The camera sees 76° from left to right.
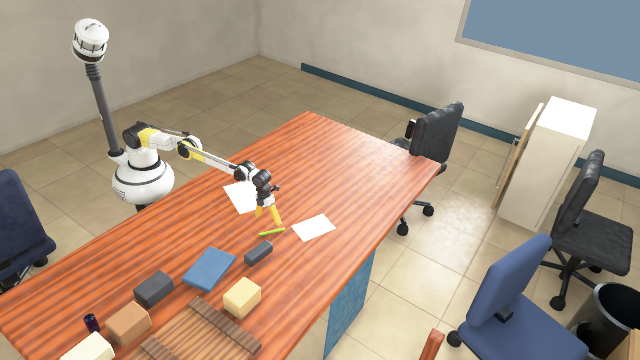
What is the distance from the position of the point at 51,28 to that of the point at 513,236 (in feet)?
14.159

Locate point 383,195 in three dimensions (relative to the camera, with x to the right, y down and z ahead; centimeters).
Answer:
(37.4, 9.1, 241.1)

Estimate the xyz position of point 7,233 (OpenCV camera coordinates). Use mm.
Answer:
(-1586, 271, 2079)

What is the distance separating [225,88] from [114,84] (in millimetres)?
1242

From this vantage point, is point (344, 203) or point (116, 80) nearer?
point (344, 203)

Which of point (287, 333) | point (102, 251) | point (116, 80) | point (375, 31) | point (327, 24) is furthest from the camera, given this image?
point (327, 24)

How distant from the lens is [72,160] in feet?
12.095

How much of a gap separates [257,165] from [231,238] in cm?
63.6

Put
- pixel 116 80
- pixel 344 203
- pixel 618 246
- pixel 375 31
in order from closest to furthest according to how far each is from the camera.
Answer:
pixel 344 203 < pixel 618 246 < pixel 116 80 < pixel 375 31

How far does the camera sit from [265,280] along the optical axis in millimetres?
1867

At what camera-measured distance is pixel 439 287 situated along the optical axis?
283.8 centimetres

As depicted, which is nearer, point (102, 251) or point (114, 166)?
point (102, 251)

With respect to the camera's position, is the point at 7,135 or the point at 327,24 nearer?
the point at 7,135

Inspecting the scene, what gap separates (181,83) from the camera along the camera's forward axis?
503.4 centimetres

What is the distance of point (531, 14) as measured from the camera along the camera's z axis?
3.780 m

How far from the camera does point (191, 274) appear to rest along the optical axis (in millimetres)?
1828

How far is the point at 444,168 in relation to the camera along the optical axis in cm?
316.3

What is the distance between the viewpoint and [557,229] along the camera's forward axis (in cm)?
261.3

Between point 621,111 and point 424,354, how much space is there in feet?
10.807

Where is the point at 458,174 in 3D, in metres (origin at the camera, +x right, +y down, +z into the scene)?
(1.327, -0.053, 3.926)

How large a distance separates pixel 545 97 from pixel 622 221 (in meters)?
1.339

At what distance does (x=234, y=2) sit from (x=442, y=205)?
368.8 centimetres

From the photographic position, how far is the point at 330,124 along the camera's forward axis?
3.027 metres
